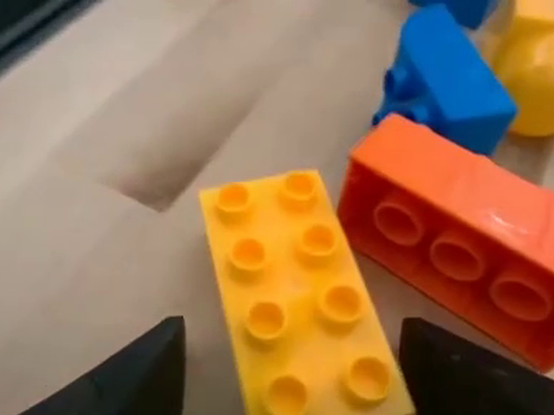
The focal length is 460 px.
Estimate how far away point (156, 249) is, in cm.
13.4
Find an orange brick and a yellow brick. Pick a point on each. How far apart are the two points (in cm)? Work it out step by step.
Orange brick: pixel (500, 256), depth ≈ 9.7 cm
Yellow brick: pixel (304, 311), depth ≈ 10.0 cm
Gap across the image ≈ 4.3 cm
Depth gap = 10.0 - 9.7 = 0.3 cm
Straight-line distance = √(gap across the image² + depth gap²) = √(4.3² + 0.3²) = 4.3 cm
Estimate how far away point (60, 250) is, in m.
0.13
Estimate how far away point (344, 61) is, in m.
0.18
